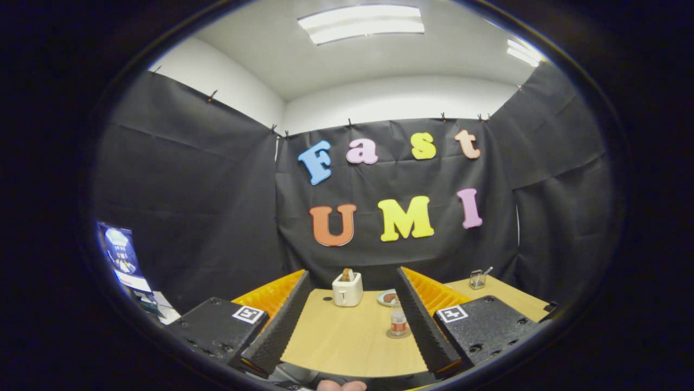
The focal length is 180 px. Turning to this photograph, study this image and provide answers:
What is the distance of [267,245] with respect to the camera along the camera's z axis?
1081mm

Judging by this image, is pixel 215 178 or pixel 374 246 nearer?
pixel 215 178

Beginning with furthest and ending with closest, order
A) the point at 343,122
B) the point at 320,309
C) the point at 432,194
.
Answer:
the point at 343,122 > the point at 432,194 > the point at 320,309

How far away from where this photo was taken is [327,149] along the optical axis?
53.87 inches

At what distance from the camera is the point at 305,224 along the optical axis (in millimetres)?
1214

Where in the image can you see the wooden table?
(347, 339)

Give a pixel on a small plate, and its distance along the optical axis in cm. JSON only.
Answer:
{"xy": [387, 297], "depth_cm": 80.7}

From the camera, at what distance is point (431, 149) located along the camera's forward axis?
4.080ft

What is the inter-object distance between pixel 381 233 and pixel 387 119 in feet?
3.61

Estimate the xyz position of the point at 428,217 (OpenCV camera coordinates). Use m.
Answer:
(0.508, 0.117, 1.110)

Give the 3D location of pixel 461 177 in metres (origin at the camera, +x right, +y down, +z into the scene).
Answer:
(0.817, -0.213, 1.143)

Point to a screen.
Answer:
(122,254)

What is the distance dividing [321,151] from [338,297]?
1.19 m

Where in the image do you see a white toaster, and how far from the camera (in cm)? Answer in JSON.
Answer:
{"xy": [347, 290], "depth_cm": 77.7}

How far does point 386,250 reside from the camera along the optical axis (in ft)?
3.57

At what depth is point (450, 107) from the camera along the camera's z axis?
5.404 feet

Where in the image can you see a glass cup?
[477, 279]

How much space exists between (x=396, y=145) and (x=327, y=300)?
4.339 ft

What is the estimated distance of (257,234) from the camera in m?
1.04

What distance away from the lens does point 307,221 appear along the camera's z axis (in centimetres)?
122.3

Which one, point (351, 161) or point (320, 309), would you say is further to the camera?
point (351, 161)

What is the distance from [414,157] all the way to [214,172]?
135.9cm

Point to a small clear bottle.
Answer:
(398, 320)
